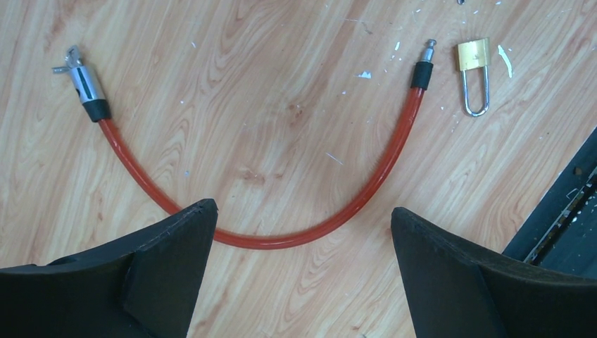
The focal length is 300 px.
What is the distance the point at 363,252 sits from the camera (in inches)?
13.82

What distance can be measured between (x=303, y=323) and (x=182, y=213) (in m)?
0.31

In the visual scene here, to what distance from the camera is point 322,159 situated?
13.33 inches

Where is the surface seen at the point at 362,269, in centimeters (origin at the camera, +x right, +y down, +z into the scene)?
(6.9, 11.3, 35.5)

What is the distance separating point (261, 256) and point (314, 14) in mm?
278

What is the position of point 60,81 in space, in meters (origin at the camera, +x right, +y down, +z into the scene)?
(-0.293, -0.109, 0.362)

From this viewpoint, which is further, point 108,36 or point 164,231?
point 108,36

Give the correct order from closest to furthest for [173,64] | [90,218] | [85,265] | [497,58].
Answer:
[85,265], [497,58], [173,64], [90,218]

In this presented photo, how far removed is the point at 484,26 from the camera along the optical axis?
0.30 m

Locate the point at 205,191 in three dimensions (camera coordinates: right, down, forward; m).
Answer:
(-0.118, 0.024, 0.363)

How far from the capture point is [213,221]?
15.2cm

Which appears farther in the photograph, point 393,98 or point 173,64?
point 173,64

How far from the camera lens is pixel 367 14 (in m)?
0.31

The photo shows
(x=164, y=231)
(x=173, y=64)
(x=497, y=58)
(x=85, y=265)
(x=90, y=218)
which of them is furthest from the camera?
(x=90, y=218)

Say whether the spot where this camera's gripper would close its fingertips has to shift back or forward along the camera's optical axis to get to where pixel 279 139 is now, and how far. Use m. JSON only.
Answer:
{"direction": "forward", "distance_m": 0.191}

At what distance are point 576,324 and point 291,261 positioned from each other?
0.33 metres

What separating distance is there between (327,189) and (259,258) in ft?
0.39

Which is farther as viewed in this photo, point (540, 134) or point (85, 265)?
point (540, 134)

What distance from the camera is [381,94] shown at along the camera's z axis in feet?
1.05

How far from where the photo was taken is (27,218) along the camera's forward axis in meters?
0.40

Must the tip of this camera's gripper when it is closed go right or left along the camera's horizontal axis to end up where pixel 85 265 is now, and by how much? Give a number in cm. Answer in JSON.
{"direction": "left", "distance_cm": 5.0}

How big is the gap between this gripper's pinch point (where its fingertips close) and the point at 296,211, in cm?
20.5

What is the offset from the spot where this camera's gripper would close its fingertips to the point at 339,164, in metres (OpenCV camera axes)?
(0.040, -0.027, 0.188)

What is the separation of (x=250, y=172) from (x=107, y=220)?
8.00 inches

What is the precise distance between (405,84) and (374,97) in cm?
3.4

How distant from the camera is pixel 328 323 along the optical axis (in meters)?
0.37

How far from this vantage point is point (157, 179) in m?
0.37
